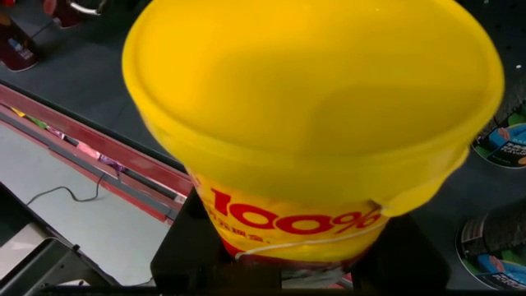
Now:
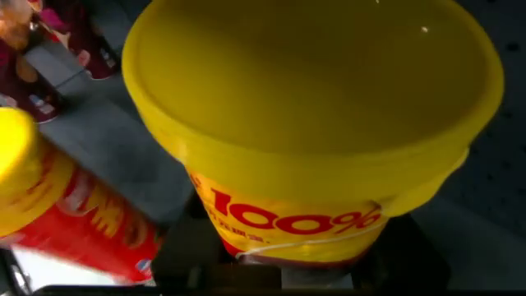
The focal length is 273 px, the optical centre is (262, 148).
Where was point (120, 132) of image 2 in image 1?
[105, 63]
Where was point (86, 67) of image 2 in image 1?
[54, 16]
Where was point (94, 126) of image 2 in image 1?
[78, 63]
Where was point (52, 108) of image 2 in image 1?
[31, 54]
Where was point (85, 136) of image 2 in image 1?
[72, 72]
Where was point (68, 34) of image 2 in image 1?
out of view
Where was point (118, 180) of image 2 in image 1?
[116, 95]
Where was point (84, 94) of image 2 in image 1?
[58, 41]
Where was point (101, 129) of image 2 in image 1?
[86, 64]
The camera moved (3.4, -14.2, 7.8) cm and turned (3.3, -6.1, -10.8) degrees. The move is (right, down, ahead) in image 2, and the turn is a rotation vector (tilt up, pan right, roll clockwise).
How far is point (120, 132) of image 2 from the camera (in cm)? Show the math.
Same point in image 1: (105, 63)
Lens distortion: small
Corrected for the turn = (105, 63) rotated by (-3.3, 6.1, 10.8) degrees = (159, 60)
Disparity in y = 60 - 132 = -72 px
Pixels from centre = 60 - 148 = -88 px
Depth = (focal length * move down - pixels from centre * move ahead) / disparity = (273 * (-14.2) - (-88) * 7.8) / (-72) = (-3876.6 - (-686.4)) / (-72) = -3190.2 / (-72) = 44.3 cm
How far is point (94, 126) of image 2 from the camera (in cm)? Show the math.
Same point in image 1: (78, 63)
Lens distortion: small
Corrected for the turn = (78, 63) rotated by (-3.3, 6.1, 10.8) degrees = (136, 57)
Disparity in y = 57 - 126 = -69 px
Pixels from centre = 57 - 148 = -91 px
Depth = (focal length * move down - pixels from centre * move ahead) / disparity = (273 * (-14.2) - (-91) * 7.8) / (-69) = (-3876.6 - (-709.8)) / (-69) = -3166.8 / (-69) = 45.9 cm
